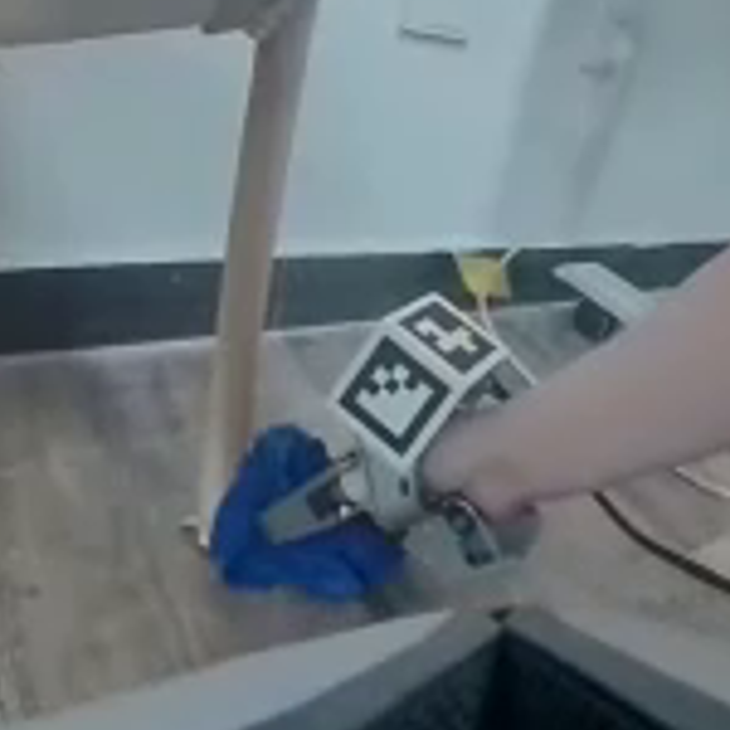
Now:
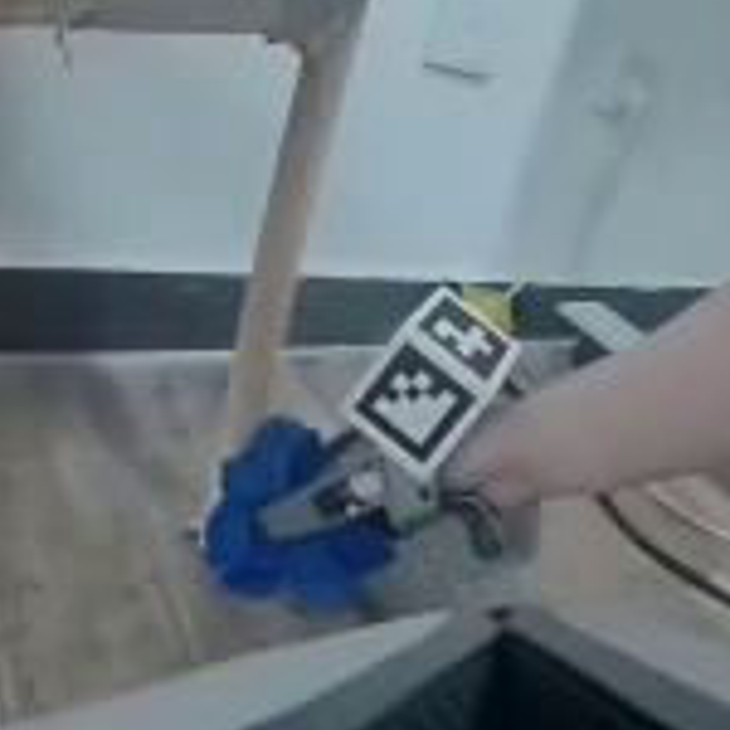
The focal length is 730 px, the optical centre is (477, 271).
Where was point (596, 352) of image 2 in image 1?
[596, 317]
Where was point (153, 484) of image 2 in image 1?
[149, 480]
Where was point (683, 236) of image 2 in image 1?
[682, 190]
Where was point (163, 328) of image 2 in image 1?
[151, 320]
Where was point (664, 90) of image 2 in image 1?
[652, 43]
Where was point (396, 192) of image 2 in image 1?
[380, 164]
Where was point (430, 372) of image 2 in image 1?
[408, 365]
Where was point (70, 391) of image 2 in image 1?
[63, 390]
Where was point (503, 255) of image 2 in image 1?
[496, 221]
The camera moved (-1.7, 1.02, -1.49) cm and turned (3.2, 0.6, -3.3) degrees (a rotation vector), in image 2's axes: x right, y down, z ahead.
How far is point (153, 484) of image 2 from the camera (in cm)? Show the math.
Same point in image 1: (149, 480)
Lens distortion: too large to triangulate
Depth by eye: about 52.9 cm
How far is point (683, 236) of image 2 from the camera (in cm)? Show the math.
Same point in image 1: (682, 190)
Lens distortion: small
Corrected for the turn = (682, 190) rotated by (-3.2, -0.6, 3.3) degrees = (676, 243)
Parallax in x = 676 - 683 = -7 px, too small to triangulate
Depth by eye: about 109.2 cm
